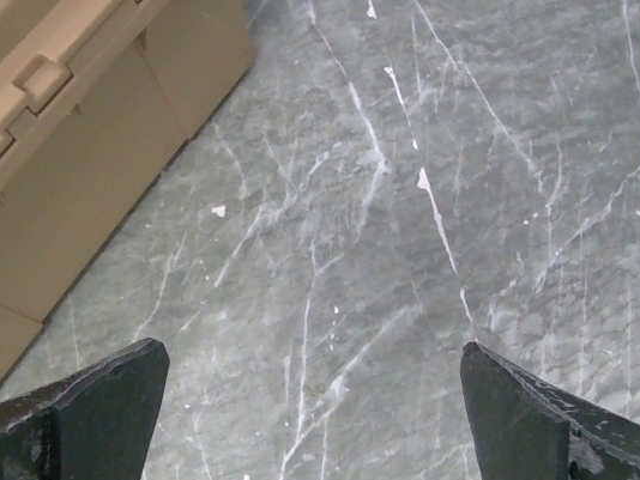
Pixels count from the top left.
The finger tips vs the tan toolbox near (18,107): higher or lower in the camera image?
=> In the camera image, the finger tips appear lower than the tan toolbox near (18,107).
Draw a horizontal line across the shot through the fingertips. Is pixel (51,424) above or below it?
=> Pixel (51,424) appears below the fingertips in the shot.
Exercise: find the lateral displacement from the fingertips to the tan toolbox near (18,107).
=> 16 centimeters left, more or less.
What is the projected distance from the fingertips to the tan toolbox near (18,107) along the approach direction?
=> Approx. 16 centimeters.
